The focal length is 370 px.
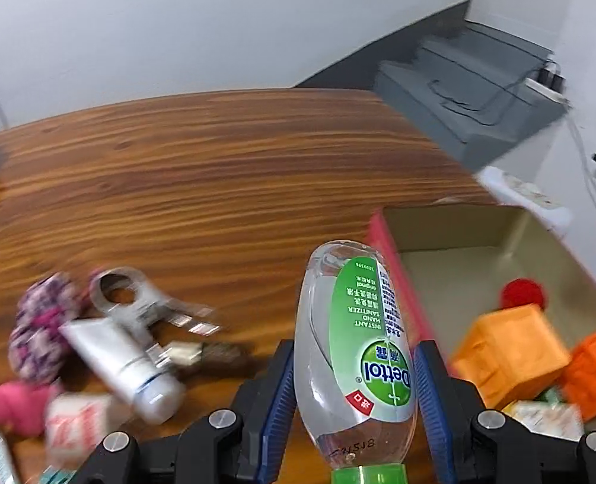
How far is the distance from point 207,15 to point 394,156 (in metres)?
1.475

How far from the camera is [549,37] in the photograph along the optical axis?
1.092 metres

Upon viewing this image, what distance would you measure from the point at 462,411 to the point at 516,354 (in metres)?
0.150

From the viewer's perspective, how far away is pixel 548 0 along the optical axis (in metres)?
1.035

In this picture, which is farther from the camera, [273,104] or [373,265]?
[273,104]

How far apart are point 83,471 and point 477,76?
1.673 meters

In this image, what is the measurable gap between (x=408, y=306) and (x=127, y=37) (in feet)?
6.027

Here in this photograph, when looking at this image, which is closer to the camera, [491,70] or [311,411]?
[311,411]

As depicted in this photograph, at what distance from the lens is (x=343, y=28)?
63.65 inches

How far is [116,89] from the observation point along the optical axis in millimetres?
1581

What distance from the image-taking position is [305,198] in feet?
1.297

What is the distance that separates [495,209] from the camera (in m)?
0.312

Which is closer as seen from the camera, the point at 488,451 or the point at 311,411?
the point at 488,451

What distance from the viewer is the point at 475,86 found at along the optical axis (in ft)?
4.360

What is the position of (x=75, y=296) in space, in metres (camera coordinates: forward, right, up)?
(0.241, -0.172, -0.039)

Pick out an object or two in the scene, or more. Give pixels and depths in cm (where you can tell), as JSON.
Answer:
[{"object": "white tube", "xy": [123, 363], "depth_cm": 19.9}, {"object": "small carton", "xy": [76, 422], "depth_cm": 15.6}, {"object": "clear Dettol sanitizer bottle", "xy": [352, 359]}, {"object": "floral scrunchie", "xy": [37, 327]}, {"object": "pink-rimmed tin container", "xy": [391, 254]}]

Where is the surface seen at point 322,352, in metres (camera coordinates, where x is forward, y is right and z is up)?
(0.094, 0.006, -0.029)

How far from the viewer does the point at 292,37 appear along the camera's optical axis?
63.40 inches
